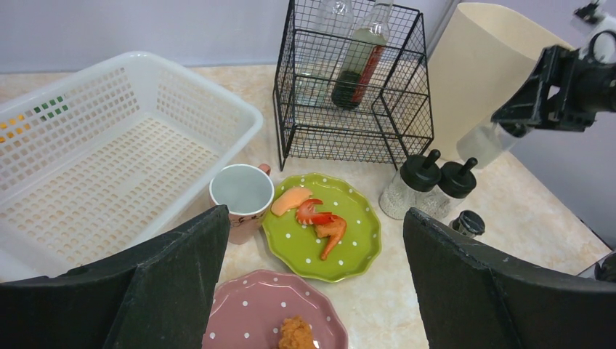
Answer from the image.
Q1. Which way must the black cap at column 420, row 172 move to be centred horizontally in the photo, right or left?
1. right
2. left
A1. 2

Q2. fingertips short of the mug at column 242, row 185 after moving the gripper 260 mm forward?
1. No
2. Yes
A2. 1

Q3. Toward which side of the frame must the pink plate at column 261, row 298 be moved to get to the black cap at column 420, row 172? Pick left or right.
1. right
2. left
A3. 1

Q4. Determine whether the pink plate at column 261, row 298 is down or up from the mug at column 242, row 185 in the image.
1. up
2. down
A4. 2

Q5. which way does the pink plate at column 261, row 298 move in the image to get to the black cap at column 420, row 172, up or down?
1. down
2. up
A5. 2

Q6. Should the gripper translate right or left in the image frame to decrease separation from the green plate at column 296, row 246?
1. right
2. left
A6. 2

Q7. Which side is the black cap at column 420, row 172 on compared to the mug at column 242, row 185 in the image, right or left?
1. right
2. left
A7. 1

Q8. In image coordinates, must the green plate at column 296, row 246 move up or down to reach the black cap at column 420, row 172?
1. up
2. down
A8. 1

